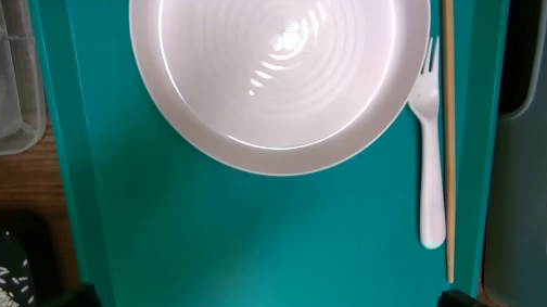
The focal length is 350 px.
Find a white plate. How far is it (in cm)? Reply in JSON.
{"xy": [279, 61], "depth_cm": 23.6}
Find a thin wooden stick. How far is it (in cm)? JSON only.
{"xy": [447, 68], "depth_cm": 25.0}
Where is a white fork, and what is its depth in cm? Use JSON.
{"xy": [423, 100], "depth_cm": 25.1}
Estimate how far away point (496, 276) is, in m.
0.290
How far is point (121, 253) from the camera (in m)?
0.260
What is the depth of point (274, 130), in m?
0.246
